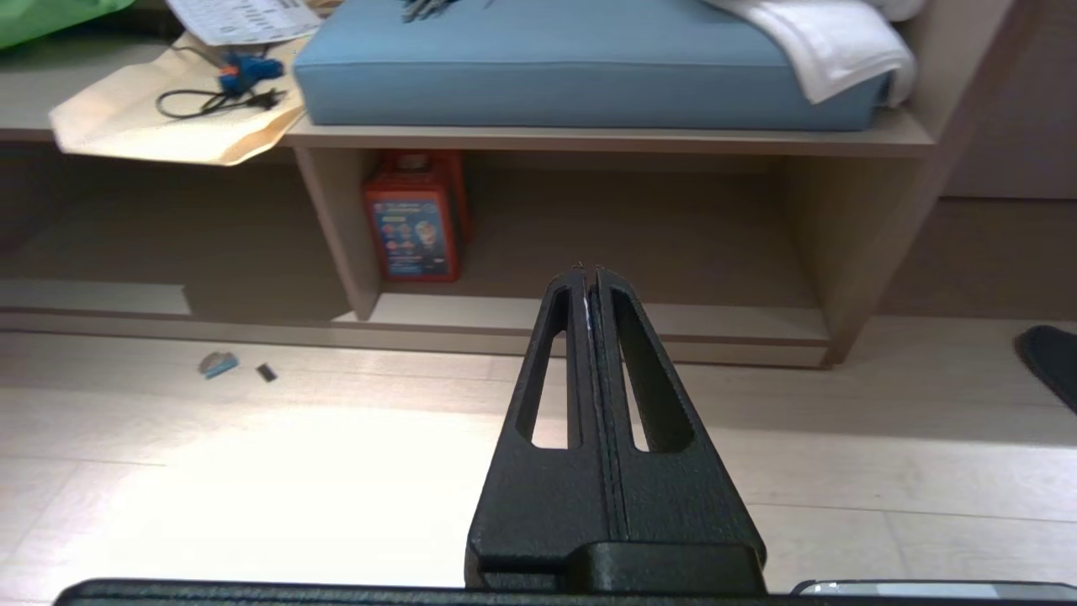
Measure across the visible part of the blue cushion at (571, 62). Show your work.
True span ≈ 58.3 cm
Edge pixels: (296, 59), (789, 65)
Span in pixels = √((789 − 296)² + (65 − 59)²) = 493 px
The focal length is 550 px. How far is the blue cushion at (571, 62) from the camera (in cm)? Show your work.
Depth = focal length × true span / span in pixels = 550 × 58.3 / 493 = 65.0 cm
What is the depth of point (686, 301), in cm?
96.0
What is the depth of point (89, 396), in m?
0.923
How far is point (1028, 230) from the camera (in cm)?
116.5
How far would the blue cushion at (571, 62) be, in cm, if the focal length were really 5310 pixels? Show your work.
Depth = focal length × true span / span in pixels = 5310 × 58.3 / 493 = 627.9 cm
